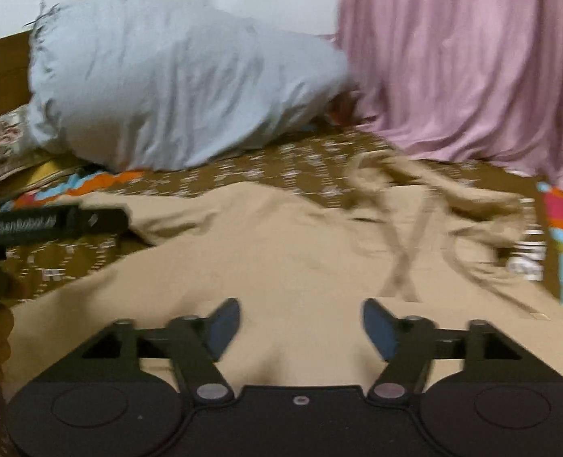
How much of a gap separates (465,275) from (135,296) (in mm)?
380

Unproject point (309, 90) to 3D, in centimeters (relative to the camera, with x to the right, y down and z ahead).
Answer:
(7.0, -36.7, 74.1)

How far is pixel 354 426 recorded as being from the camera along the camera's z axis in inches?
1.74

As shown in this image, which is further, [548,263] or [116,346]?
[548,263]

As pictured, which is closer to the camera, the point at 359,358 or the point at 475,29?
the point at 359,358

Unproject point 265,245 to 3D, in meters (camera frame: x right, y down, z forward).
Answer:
(-0.020, 0.021, 0.386)

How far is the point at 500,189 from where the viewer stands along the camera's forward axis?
0.580 metres

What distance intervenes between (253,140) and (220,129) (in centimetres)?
8.8

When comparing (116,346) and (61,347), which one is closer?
(116,346)

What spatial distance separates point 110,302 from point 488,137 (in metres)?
1.016

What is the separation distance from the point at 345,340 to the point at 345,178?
39.3 cm

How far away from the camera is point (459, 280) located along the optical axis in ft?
1.020

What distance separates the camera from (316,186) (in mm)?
559

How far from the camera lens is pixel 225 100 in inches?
26.63

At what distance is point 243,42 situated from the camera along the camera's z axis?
707mm

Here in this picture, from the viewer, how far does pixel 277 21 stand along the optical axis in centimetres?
124.2

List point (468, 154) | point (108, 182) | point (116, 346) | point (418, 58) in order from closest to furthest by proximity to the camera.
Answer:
point (116, 346) < point (108, 182) < point (468, 154) < point (418, 58)

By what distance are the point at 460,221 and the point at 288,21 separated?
131.3 centimetres

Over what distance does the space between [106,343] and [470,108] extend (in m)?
0.953

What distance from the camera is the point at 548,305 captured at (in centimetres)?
26.8

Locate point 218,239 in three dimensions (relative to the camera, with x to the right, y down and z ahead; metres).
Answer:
(-0.081, 0.014, 0.385)

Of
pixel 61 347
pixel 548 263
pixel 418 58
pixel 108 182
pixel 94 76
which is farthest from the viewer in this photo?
pixel 418 58

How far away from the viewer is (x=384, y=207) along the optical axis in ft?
1.327
